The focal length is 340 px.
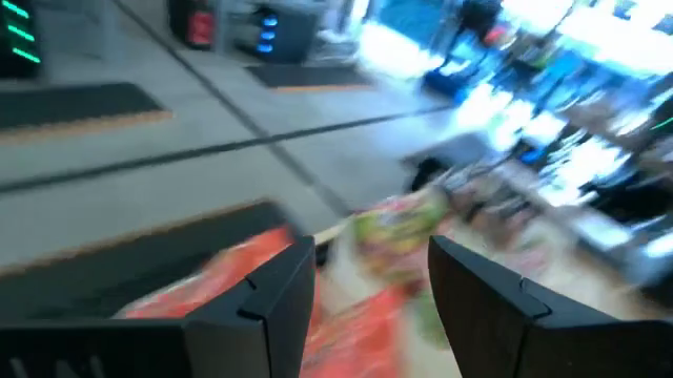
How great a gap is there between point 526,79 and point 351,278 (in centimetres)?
354.0

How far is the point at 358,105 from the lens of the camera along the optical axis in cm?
303.5

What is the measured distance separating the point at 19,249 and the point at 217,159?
910 millimetres

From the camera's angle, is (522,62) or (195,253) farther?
(522,62)

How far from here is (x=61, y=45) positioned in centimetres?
233.2

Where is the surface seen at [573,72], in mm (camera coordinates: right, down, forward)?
(1987, -1019, 2863)

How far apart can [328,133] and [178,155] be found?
1.053 metres

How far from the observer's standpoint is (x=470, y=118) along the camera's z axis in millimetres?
3687

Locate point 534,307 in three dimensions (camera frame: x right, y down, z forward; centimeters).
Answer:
(3.6, 2.1, 6.2)

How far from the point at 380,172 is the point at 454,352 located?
2.186 metres

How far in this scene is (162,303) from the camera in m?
0.233

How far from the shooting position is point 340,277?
1.250 feet

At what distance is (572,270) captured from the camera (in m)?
0.578

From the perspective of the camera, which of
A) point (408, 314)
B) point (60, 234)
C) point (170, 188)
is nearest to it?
point (408, 314)

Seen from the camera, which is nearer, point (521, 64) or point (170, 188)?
point (170, 188)

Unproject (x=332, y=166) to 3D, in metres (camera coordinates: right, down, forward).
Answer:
(-0.045, -0.165, 2.148)

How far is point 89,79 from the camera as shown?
2.124 m

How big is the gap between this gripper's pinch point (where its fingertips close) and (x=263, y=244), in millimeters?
186

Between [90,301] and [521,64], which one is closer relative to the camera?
[90,301]

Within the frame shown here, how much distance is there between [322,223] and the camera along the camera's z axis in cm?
171.1

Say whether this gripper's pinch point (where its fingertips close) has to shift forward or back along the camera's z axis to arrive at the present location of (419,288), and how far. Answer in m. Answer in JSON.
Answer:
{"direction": "forward", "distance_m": 0.207}

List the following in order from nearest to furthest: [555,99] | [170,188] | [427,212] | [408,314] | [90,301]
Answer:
1. [408,314]
2. [427,212]
3. [90,301]
4. [170,188]
5. [555,99]

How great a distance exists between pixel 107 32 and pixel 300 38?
1518 mm

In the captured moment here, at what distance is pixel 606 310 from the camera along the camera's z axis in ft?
1.705

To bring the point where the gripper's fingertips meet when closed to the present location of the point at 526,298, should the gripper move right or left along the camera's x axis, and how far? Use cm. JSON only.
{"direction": "right", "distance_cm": 2.6}

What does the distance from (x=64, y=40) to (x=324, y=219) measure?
235.0 cm

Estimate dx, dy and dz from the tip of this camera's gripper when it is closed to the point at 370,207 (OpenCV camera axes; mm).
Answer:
(24, -3, 268)
